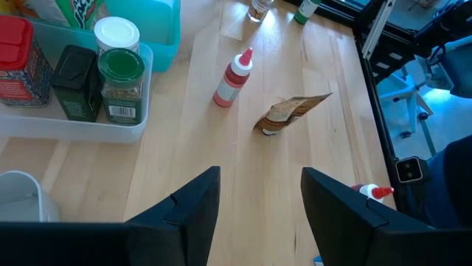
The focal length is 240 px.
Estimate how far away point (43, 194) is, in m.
0.207
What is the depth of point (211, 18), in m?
0.481
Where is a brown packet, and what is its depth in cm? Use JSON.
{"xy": [289, 110], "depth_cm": 35.0}
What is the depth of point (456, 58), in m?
1.545
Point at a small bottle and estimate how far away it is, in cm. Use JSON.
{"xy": [238, 69], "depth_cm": 32.7}
